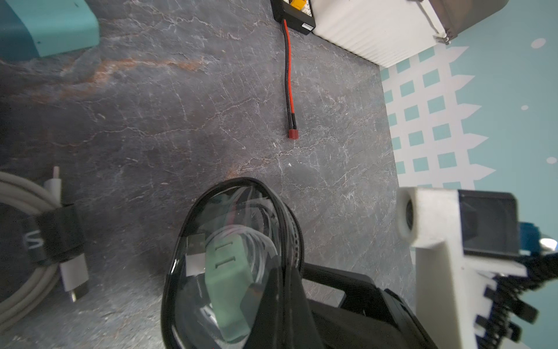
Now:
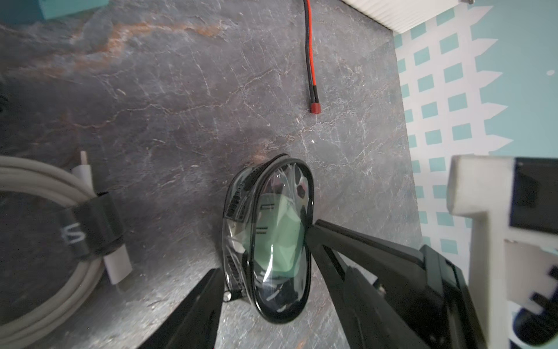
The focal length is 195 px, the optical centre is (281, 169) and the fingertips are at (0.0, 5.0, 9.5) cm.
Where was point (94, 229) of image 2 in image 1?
[52, 237]
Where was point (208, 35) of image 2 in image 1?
[190, 69]
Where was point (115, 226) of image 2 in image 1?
[74, 236]
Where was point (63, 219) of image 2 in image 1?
[25, 226]
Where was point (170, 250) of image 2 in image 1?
[131, 263]
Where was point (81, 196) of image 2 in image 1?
[47, 206]
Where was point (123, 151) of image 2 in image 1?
[96, 168]
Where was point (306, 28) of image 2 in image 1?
[286, 63]
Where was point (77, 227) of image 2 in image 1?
[37, 234]
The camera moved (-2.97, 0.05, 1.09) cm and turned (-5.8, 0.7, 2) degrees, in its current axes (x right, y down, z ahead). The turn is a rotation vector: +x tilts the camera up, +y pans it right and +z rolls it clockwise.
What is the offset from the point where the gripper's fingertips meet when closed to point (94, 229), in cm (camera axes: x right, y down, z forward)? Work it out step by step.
Match in image 1: (52, 237)
Lens distortion: small
Without the rotation = (52, 237) rotated by (5.8, -0.7, -2) degrees = (56, 224)
Disparity in x = 56 - 94 = -38 px
Pixels from centre = 56 - 281 = -225 px
Depth = (focal length * move right - pixels from centre * move ahead) / disparity = (195 * (-2.97) - (-225) * 1.09) / (-38) = (-579.15 - (-245.25)) / (-38) = -333.9 / (-38) = 8.8 cm
Right of the camera: about -8.4 cm
Down from the camera: about 2.5 cm
Offset = (right, down, depth) - fingertips = (-8.4, 2.5, 8.8) - (0.0, 5.0, 9.5) = (-8.4, -2.5, -0.7) cm
Between the fingers? no
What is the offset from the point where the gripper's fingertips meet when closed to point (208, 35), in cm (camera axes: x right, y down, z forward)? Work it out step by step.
Match in image 1: (190, 69)
Lens distortion: small
Without the rotation = (190, 69) rotated by (5.8, -0.7, -2) degrees = (178, 45)
Disparity in x = 178 - 208 = -30 px
Pixels from centre = 178 - 281 = -103 px
Depth = (focal length * move right - pixels from centre * move ahead) / disparity = (195 * (-2.97) - (-103) * 1.09) / (-30) = (-579.15 - (-112.27)) / (-30) = -466.88 / (-30) = 15.6 cm
Right of the camera: about -5.8 cm
Down from the camera: about -10.0 cm
Offset = (right, down, depth) - fingertips = (-5.8, -10.0, 15.6) - (0.0, 5.0, 9.5) = (-5.8, -15.0, 6.1) cm
Between the fingers? no
